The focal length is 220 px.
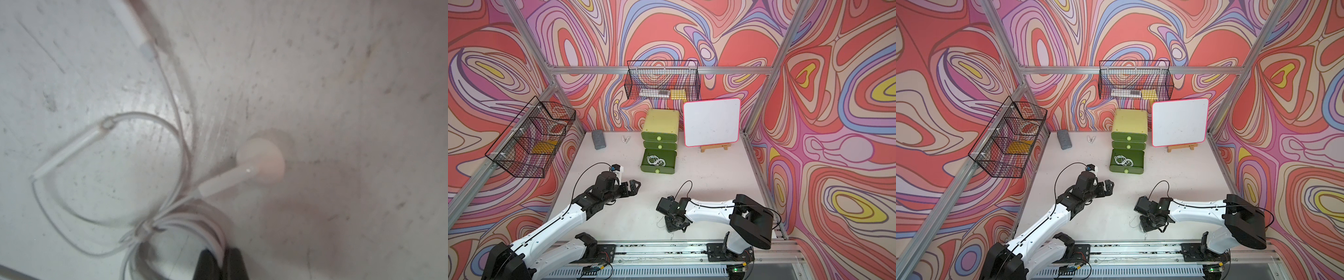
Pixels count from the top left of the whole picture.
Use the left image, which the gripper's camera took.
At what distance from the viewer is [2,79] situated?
8.3 centimetres

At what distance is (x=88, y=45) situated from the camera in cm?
7.4

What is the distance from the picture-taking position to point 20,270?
12.3 cm

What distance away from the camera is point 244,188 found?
86mm

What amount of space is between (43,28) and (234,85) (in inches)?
2.64

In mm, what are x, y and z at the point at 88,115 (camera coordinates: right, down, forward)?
(-51, -8, 83)

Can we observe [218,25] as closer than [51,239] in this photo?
Yes

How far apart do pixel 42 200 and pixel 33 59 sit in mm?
60

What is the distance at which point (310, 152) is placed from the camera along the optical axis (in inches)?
3.04

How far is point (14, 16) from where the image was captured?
0.074 meters

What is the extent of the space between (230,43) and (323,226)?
0.241 feet

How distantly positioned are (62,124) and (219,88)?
6.3 cm

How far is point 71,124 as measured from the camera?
0.085 metres

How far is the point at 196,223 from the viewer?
9.0cm

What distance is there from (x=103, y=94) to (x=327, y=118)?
78 millimetres

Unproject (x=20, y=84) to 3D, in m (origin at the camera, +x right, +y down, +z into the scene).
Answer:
(-0.077, -0.019, 0.083)

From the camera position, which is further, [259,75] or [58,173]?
[58,173]

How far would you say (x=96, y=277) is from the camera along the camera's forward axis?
0.376ft

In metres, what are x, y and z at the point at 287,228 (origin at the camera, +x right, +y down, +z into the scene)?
(0.026, 0.034, 0.091)

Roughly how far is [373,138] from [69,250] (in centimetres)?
14.3

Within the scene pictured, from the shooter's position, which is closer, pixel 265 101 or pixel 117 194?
pixel 265 101
